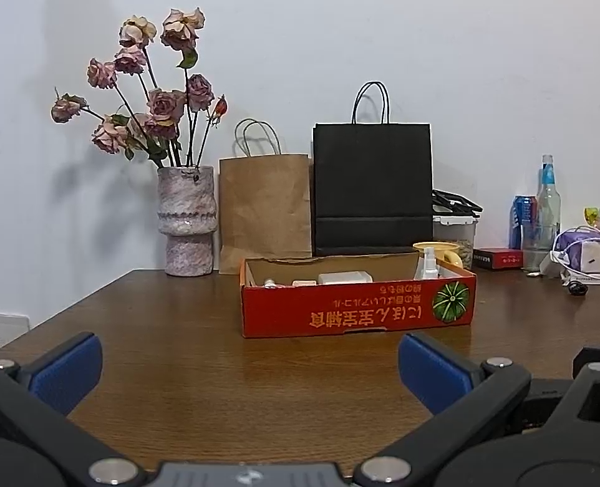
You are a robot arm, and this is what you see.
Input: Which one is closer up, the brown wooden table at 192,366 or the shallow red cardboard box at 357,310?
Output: The brown wooden table
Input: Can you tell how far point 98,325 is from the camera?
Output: Around 64.3 cm
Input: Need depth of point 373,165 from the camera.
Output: Around 97.7 cm
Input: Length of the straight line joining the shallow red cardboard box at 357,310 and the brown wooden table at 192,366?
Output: Around 22.9 cm
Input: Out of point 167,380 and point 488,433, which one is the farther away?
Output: Point 167,380
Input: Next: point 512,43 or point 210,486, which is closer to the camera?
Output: Point 210,486
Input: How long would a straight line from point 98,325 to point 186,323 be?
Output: Around 13.4 cm
